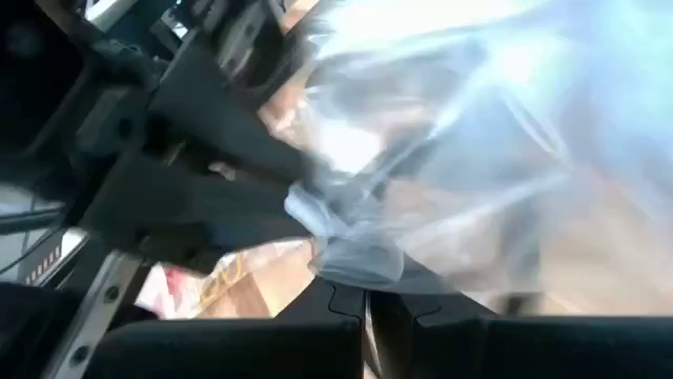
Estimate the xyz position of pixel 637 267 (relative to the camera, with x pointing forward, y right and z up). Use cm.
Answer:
(20.8, 18.7, -4.8)

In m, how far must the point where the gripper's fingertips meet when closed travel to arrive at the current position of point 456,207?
0.20

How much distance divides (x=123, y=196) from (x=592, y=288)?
263mm

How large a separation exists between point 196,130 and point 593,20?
335 millimetres

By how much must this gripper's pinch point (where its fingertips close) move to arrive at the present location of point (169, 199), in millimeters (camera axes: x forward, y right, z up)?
(14, -70, 15)

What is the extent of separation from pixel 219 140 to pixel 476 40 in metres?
0.31

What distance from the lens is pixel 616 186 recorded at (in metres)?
0.23

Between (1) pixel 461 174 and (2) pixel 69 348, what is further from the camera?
(1) pixel 461 174

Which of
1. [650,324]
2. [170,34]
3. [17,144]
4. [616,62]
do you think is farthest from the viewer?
[170,34]

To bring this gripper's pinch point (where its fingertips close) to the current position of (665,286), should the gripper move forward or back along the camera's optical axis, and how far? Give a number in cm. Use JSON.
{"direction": "forward", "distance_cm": 8.6}

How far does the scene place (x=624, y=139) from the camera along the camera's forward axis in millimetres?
243

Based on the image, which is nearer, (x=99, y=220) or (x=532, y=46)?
(x=99, y=220)

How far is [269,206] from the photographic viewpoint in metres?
0.13

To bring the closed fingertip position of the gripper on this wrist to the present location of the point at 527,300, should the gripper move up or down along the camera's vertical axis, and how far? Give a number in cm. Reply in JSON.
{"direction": "down", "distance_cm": 5.6}

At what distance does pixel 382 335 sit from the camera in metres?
0.08

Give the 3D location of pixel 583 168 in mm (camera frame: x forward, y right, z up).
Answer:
(252, 185, 16)

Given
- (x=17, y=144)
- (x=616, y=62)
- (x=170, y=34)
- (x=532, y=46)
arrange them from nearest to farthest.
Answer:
(x=17, y=144) < (x=616, y=62) < (x=532, y=46) < (x=170, y=34)

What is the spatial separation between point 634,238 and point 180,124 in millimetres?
270

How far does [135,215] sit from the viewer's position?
118 millimetres

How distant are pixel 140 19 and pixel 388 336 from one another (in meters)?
0.84

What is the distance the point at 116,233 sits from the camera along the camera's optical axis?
0.12 meters

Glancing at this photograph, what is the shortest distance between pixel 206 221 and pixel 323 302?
3.09 inches

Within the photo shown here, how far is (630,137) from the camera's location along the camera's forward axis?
24.1 centimetres

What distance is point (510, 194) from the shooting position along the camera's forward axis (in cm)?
27.2

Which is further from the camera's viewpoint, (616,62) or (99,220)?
(616,62)

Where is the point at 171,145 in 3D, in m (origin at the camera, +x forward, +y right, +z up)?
(0.128, -0.060, 0.017)

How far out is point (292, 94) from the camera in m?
0.48
